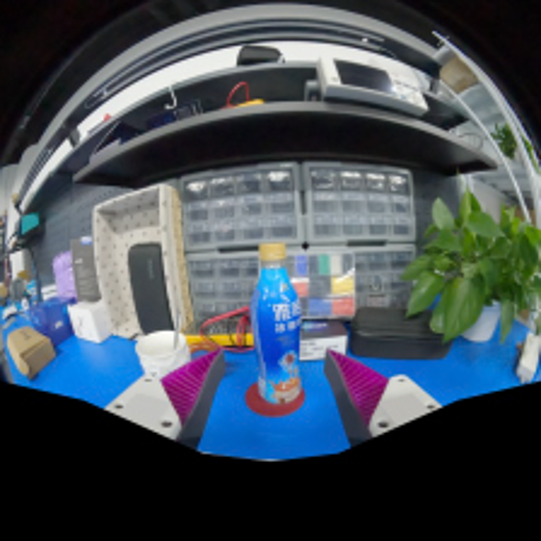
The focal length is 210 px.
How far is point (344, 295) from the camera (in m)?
0.42
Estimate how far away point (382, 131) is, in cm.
33.2
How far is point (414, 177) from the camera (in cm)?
51.0
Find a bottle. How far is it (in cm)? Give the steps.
Location: (274, 307)
Endpoints: (252, 323), (298, 323)
Size in pixels = 298 − 252 = 46 px
True size ≈ 5.2 cm
Depth = focal length × true size ÷ size in pixels = 210 × 5.2 ÷ 46 = 23.7 cm
